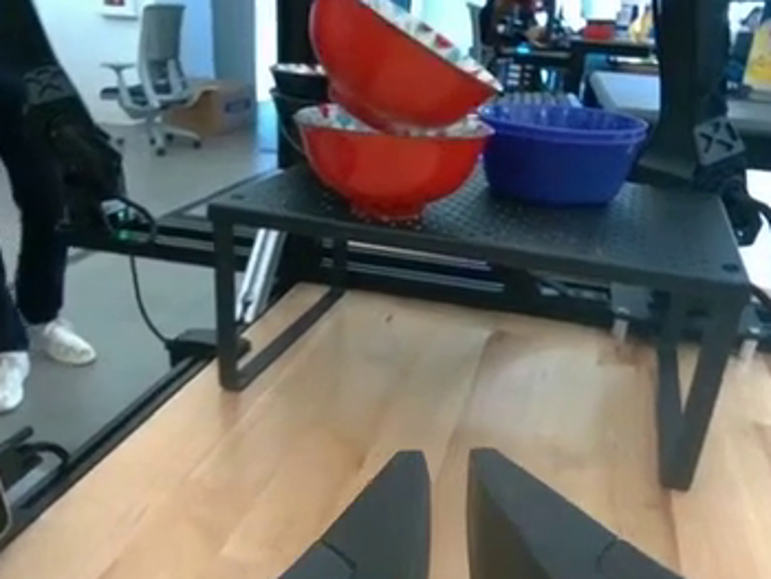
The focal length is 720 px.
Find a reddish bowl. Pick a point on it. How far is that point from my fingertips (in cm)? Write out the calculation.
Where the fingertips would meet: pixel (452, 480), depth: about 10.9 cm
Reddish bowl: pixel (413, 84), depth: about 37.8 cm
Ahead = object depth - fingertip depth = 37.8 - 10.9 = 26.9 cm
Right of the fingertips: about 0.6 cm
Down from the fingertips: about -16.2 cm
Distance = sqrt(ahead^2 + right^2 + down^2) = sqrt(26.9^2 + 0.6^2 + (-16.2)^2) = 31.4 cm
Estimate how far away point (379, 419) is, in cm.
49.5
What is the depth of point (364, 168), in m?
0.41
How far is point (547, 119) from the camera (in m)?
0.53
